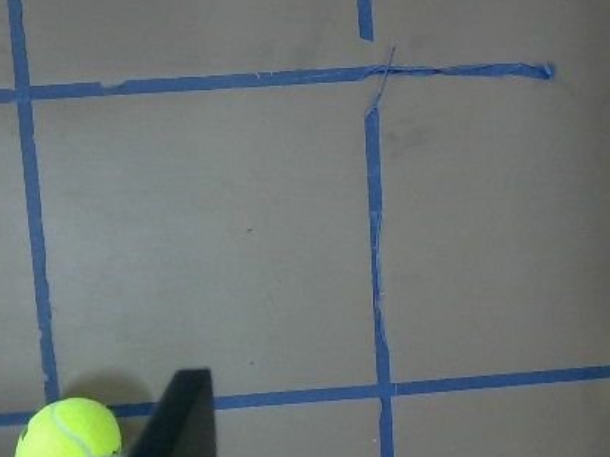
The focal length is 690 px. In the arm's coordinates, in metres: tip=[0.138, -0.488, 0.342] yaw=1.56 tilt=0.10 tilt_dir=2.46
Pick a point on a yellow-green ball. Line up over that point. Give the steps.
Yellow-green ball: at (70, 434)
Where the gripper would land: (358, 202)
Gap right in the image: about -0.196 m
Gap up in the image: about -0.143 m
Image right, in the arm's axes = (cos(yaw), sin(yaw)) = (cos(1.56), sin(1.56)) = (0.011, 1.000)
Image up, in the arm's axes = (-sin(yaw), cos(yaw)) = (-1.000, 0.011)
Move = gap right * image right + gap up * image up = -0.196 * (0.011, 1.000) + (-0.143) * (-1.000, 0.011) = (0.141, -0.198) m
Target = tip + move = (0.138, -0.488) + (0.141, -0.198) = (0.279, -0.686) m
Distance to move = sqrt(0.141^2 + (-0.198)^2) = 0.243 m
Lined up before the move (within 0.02 m)? 0.243 >= 0.02, so no
